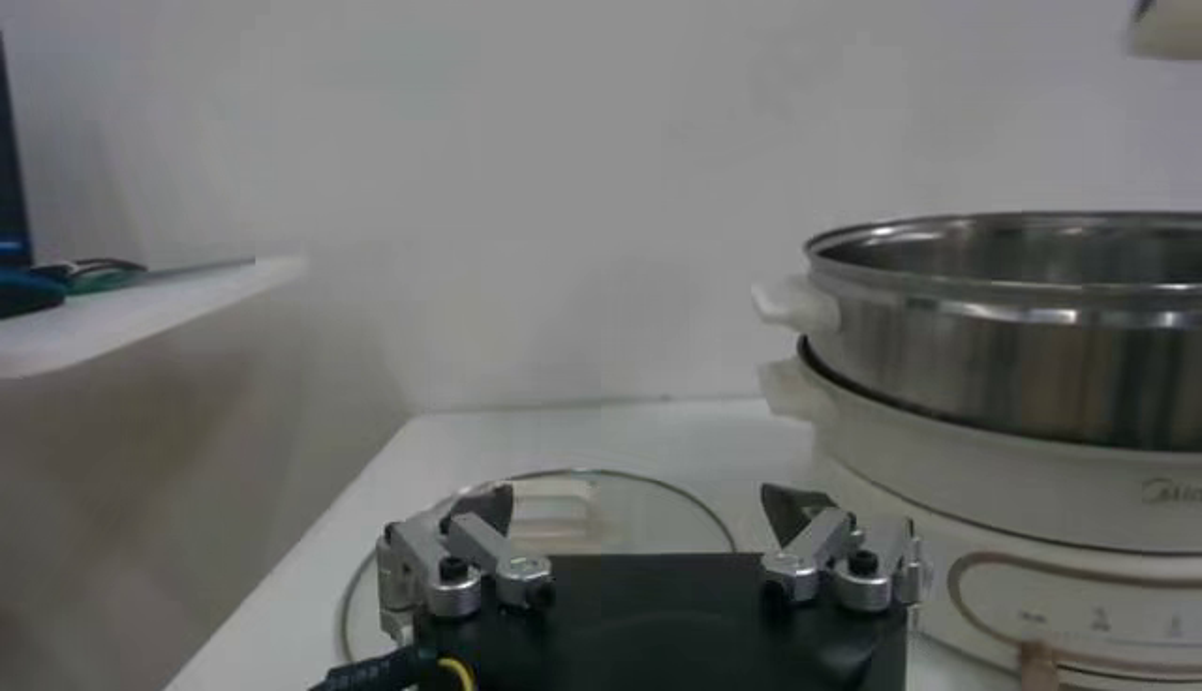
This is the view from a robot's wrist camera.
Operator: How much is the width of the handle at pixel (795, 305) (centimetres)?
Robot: 4.8 centimetres.
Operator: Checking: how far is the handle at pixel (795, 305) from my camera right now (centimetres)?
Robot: 37.1 centimetres.
